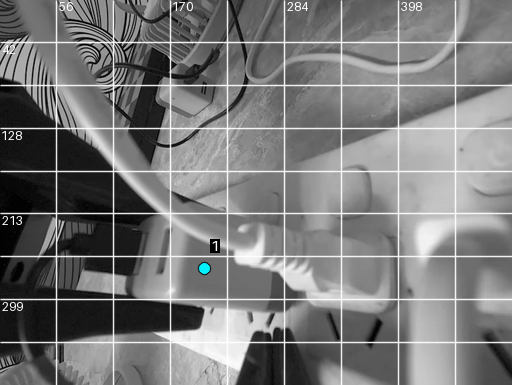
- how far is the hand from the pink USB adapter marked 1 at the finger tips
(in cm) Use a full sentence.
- The gap between the jaw tips and the pink USB adapter marked 1 is about 3.4 cm.
